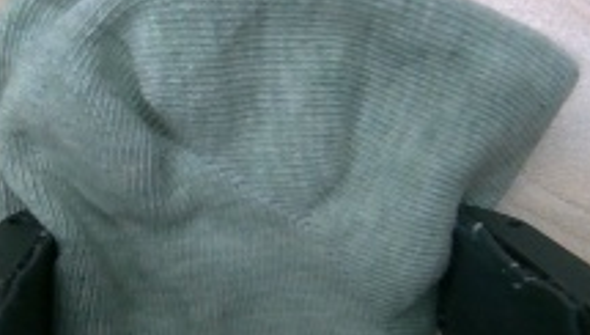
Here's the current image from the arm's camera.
> What's the range from the camera to the sock near 242,221?
a: 8.8 centimeters
b: 4.2 centimeters
c: 18.6 centimeters
d: 39.3 centimeters
a
> Check which of pixel 531,163 and pixel 388,160 is farther from the camera.
a: pixel 531,163
b: pixel 388,160
a
> Pixel 415,273 — depth?
a: 4.8 centimeters
b: 8.7 centimeters
c: 2.6 centimeters
d: 15.9 centimeters
b
> how far is it pixel 300,199 to the sock near 242,221
Answer in cm.
0.9 centimeters
> How far does pixel 473,196 lie from the point of view of this shot?
a: 9.3 centimeters
b: 2.4 centimeters
c: 1.2 centimeters
d: 4.7 centimeters
a
> Compute the depth of pixel 300,199 in camera coordinates.
a: 8.9 centimeters
b: 37.8 centimeters
c: 18.3 centimeters
d: 77.9 centimeters
a
> distance from camera to pixel 196,237?
a: 5.2 centimeters
b: 8.8 centimeters
c: 1.8 centimeters
d: 3.1 centimeters
b
